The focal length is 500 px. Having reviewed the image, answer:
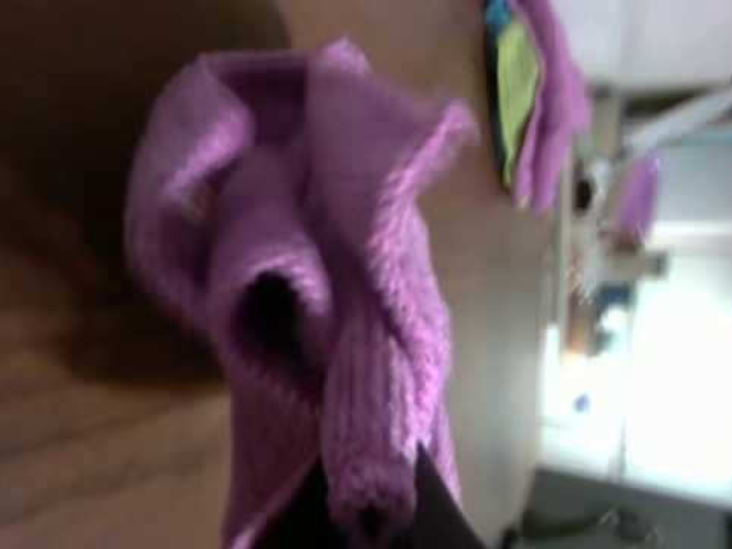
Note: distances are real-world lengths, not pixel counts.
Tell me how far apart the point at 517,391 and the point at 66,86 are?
0.721 metres

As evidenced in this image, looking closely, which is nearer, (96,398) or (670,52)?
(96,398)

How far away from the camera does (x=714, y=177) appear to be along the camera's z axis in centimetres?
279.5

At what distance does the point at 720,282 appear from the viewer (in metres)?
2.915

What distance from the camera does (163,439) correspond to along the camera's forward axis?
14.7 centimetres

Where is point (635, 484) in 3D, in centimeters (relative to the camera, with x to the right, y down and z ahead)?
(183.5, 143.0, 333.7)

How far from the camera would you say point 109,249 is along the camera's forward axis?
0.417 ft

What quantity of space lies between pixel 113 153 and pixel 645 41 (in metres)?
1.078

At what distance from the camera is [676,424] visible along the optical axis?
10.476 ft

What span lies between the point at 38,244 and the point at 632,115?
1.615 metres

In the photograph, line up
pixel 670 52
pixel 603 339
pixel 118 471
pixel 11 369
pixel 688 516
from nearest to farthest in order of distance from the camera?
1. pixel 11 369
2. pixel 118 471
3. pixel 670 52
4. pixel 603 339
5. pixel 688 516

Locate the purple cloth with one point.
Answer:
(317,305)

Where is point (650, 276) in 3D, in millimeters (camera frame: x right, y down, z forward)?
(992, 8, 1714)

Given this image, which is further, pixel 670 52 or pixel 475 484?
pixel 670 52

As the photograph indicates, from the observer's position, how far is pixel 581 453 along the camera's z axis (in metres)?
3.488

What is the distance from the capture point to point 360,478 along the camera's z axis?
6.5 cm

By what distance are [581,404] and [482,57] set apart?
3.523 m

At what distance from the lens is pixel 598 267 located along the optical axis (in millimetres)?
1787
